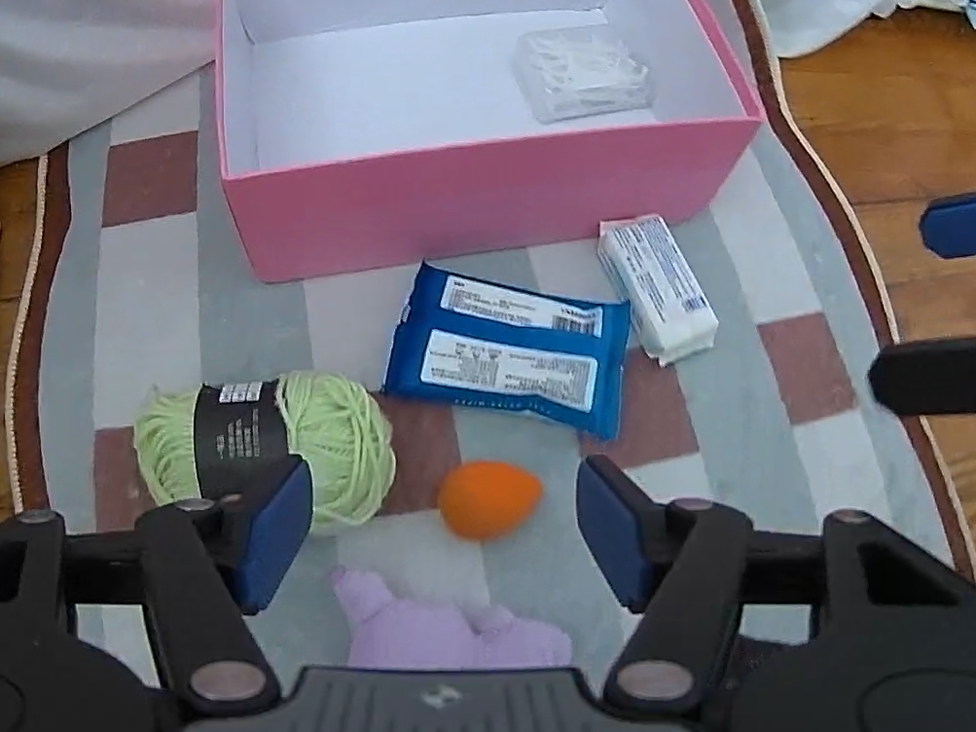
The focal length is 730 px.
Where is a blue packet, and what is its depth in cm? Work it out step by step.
Location: (509, 357)
Opposite edges: (397, 328), (623, 373)
Size in pixels = sqrt((623 - 397)^2 + (373 - 328)^2) = 230 px
Actual size: about 12.3 cm
Distance = focal length * actual size / size in pixels = 730 * 12.3 / 230 = 39.0 cm
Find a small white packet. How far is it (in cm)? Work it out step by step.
Location: (659, 289)
Opposite edges: (626, 220), (690, 355)
Size in pixels = sqrt((690 - 626)^2 + (355 - 220)^2) = 149 px
Actual size: about 8.9 cm
Distance = focal length * actual size / size in pixels = 730 * 8.9 / 149 = 43.6 cm
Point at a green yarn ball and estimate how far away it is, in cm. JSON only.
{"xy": [332, 450], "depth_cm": 30.3}
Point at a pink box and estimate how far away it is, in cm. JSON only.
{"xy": [480, 197], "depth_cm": 37.5}
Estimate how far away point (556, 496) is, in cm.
36.8
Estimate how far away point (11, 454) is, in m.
0.363
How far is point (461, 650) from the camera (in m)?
0.298
